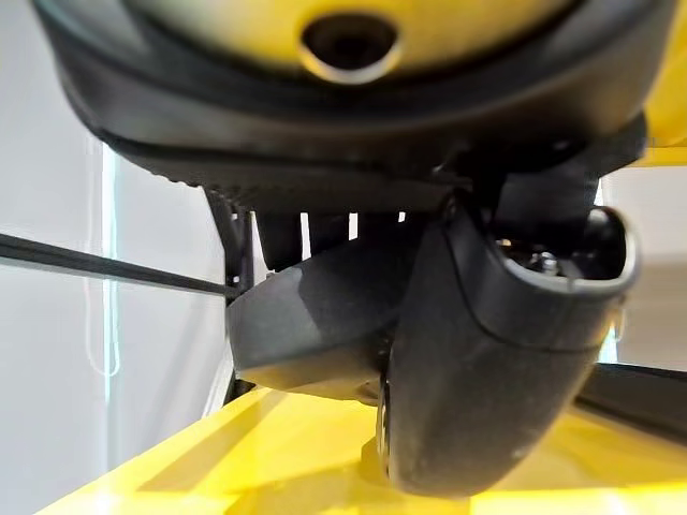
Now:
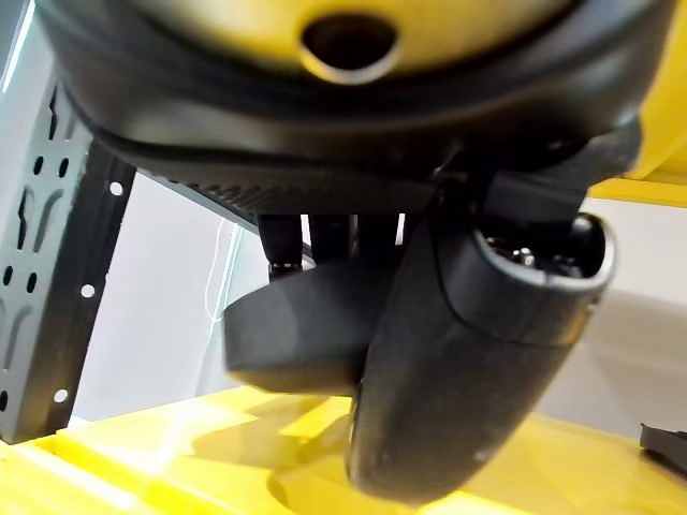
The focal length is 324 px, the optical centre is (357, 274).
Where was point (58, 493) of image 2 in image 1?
out of view
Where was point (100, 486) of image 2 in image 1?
out of view
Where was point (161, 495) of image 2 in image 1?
out of view
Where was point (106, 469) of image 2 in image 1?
out of view
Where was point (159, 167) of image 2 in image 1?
on the gripper
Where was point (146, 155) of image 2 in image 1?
on the gripper
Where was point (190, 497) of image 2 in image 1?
out of view
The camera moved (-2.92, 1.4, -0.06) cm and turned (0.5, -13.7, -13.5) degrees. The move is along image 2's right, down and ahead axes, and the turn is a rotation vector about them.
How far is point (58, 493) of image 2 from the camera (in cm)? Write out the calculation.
Same point in image 1: out of view, so can't triangulate
Depth ≈ 12.1 cm
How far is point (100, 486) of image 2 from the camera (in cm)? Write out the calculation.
Same point in image 1: out of view, so can't triangulate
Depth ≈ 13.0 cm
